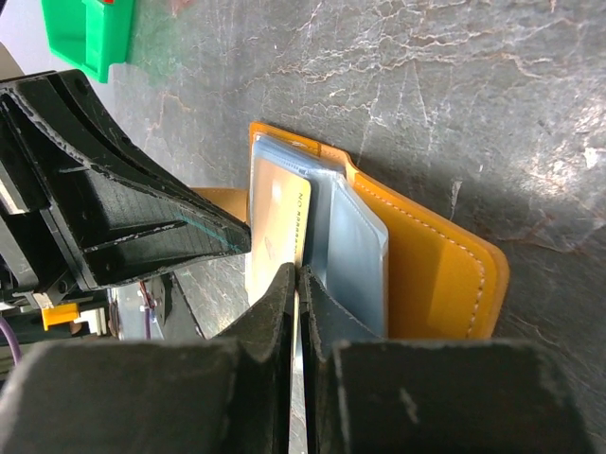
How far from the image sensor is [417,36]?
11.1cm

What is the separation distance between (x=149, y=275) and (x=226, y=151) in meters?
0.092

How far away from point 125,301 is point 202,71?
0.626m

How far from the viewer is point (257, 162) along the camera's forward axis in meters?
0.175

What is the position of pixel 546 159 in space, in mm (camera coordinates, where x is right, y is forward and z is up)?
(58, 86, 16)

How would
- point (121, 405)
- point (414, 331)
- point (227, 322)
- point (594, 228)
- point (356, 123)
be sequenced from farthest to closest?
point (227, 322) → point (356, 123) → point (414, 331) → point (594, 228) → point (121, 405)

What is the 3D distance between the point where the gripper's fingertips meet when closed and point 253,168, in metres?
0.059

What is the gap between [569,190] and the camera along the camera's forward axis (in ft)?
0.273

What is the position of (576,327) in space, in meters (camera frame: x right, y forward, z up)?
(0.064, 0.086, -0.023)

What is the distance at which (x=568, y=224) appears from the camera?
8.4 cm

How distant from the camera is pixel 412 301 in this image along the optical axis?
10.5cm

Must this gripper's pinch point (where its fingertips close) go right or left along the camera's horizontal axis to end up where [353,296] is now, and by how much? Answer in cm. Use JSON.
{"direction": "right", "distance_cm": 1.9}

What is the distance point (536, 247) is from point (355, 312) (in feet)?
0.177

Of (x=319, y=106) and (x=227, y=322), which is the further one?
(x=227, y=322)

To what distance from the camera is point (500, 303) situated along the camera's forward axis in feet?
0.289

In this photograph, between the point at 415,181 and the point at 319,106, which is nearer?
the point at 415,181

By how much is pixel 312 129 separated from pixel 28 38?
0.597 meters

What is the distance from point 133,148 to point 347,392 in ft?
0.623

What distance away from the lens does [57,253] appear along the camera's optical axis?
0.591 ft

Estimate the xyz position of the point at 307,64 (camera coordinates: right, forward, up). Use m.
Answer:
(0.002, 0.157, 0.069)

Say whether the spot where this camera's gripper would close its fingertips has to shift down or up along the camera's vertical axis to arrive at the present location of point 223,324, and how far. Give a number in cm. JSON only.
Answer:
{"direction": "down", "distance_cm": 5.7}

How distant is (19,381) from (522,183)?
0.336ft

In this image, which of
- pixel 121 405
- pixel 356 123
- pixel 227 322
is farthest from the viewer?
pixel 227 322

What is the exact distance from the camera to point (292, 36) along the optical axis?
0.163 metres

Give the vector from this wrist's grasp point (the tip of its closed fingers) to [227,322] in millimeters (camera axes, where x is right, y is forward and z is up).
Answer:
(-53, 130, -53)

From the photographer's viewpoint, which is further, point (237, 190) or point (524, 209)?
point (237, 190)

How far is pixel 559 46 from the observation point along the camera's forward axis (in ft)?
0.266
